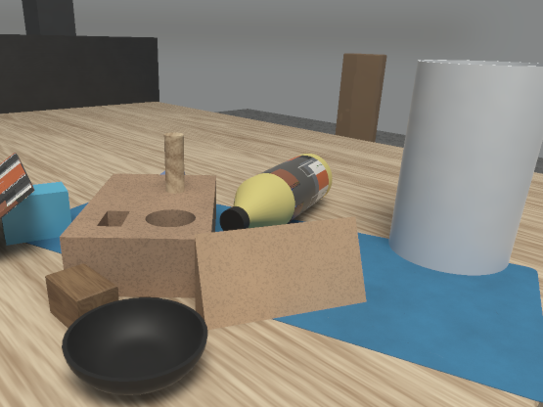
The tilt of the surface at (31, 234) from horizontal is 90°.
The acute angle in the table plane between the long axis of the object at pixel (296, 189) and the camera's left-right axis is 64°.
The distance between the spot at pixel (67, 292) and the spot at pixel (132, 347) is 66 mm.
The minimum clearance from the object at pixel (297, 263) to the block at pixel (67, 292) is 63 mm.
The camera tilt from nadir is 71°.
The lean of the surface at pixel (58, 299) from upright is 0°.
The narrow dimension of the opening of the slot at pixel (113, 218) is 22 mm.
